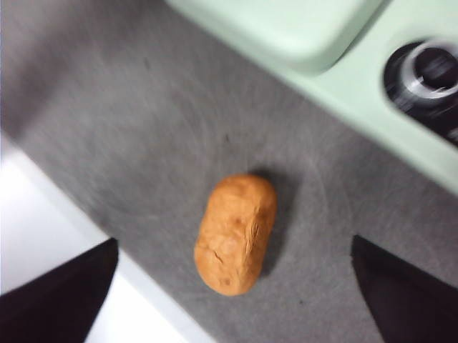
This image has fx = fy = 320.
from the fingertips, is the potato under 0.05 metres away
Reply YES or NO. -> NO.
